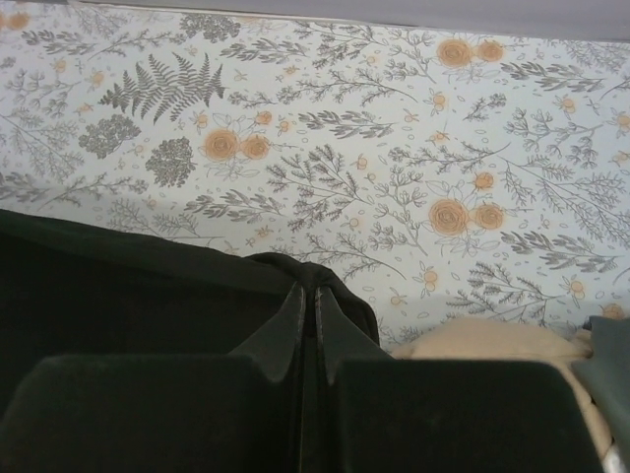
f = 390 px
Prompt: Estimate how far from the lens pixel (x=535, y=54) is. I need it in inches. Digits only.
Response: 17.3

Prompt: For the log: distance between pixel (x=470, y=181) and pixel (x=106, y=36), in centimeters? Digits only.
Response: 48.6

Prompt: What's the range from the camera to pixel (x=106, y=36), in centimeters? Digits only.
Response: 49.5

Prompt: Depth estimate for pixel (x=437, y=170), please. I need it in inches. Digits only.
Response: 16.2

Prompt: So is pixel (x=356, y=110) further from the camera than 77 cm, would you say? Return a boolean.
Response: False

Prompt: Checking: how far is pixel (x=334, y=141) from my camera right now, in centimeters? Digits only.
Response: 42.9

